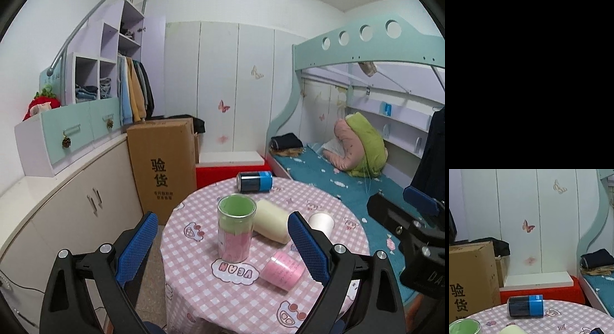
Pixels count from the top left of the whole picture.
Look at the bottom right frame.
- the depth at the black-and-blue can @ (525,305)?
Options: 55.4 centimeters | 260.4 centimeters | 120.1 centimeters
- 55.4 centimeters
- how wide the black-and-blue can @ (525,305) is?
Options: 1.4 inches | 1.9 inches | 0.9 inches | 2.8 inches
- 2.8 inches
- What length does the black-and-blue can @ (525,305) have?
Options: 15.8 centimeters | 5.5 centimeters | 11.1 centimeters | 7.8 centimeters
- 11.1 centimeters
